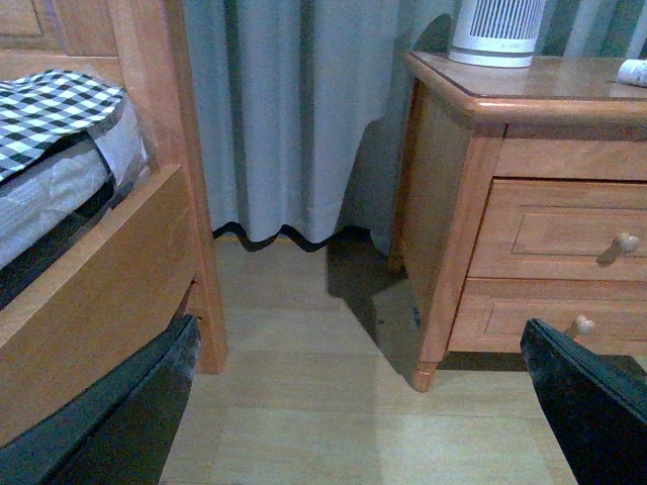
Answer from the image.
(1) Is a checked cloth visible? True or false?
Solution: true
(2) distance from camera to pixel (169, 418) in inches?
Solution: 3.4 inches
